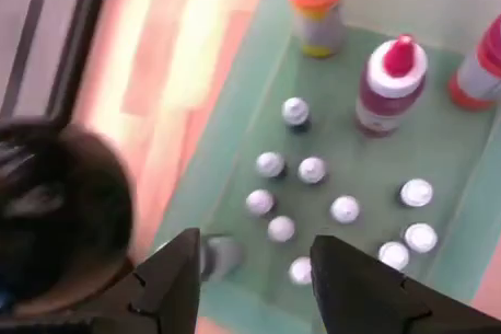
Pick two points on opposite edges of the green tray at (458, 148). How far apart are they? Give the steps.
True span ≈ 23.1 cm
Edges: (215, 110), (498, 238)
Span in pixels = √((498 - 215)² + (238 - 110)²) = 311 px
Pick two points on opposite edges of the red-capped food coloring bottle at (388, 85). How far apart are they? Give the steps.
True span ≈ 3.1 cm
Edges: (365, 69), (412, 102)
Span in pixels = √((412 - 365)² + (102 - 69)²) = 57 px
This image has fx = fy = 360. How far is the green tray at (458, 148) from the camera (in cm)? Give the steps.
Depth = focal length · true span / span in pixels = 360 · 23.1 / 311 = 26.7 cm
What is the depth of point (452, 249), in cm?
24.6
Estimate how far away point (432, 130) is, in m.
0.26
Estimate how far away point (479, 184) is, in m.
0.25
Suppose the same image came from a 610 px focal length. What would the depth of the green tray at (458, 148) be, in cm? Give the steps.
Depth = focal length · true span / span in pixels = 610 · 23.1 / 311 = 45.3 cm
